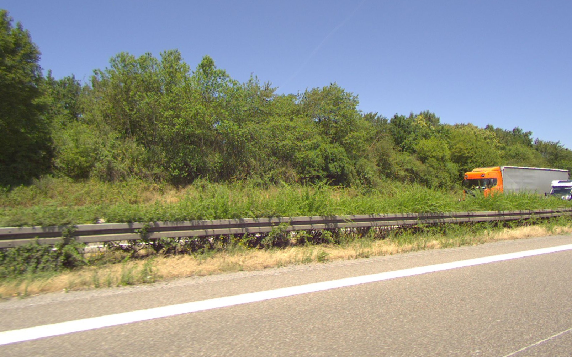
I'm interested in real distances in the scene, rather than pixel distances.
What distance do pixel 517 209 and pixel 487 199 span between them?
67.2 inches

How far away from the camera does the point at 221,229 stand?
7.01 m

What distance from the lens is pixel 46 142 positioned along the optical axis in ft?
81.4

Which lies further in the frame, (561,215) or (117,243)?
(561,215)

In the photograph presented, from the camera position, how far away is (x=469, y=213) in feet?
38.0

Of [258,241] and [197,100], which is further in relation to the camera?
[197,100]

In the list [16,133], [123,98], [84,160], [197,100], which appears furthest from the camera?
[197,100]

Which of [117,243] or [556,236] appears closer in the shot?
[117,243]

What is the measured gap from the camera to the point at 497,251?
26.2ft

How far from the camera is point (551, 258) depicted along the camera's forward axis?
7.33m

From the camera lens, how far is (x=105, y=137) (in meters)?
27.2

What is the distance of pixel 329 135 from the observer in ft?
136

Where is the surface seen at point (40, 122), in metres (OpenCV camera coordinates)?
(-19.40, -4.29, 26.93)

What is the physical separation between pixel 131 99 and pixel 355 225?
1127 inches

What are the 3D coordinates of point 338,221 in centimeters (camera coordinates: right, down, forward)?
(129, 101, 864)

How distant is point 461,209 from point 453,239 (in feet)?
7.26

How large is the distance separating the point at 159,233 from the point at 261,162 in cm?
2902

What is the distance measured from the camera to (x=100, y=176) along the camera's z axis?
26.7 metres

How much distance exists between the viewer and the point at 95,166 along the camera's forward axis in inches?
1038

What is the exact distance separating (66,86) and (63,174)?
745 inches

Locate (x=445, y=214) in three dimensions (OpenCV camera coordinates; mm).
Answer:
(4828, 1057, 10862)

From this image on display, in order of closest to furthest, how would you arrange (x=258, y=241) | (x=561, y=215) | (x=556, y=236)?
(x=258, y=241) → (x=556, y=236) → (x=561, y=215)

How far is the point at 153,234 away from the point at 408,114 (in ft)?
238
